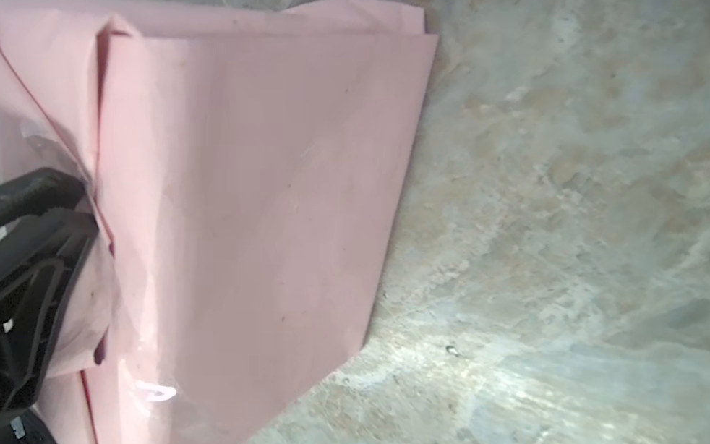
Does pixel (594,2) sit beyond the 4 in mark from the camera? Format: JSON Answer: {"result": true}
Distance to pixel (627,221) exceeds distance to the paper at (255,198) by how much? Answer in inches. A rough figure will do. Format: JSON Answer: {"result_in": 2}
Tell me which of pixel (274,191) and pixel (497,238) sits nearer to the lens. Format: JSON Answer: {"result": "pixel (274,191)"}
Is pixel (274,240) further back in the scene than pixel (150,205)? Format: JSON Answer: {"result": true}
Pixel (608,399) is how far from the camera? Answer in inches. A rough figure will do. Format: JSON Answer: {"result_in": 8}
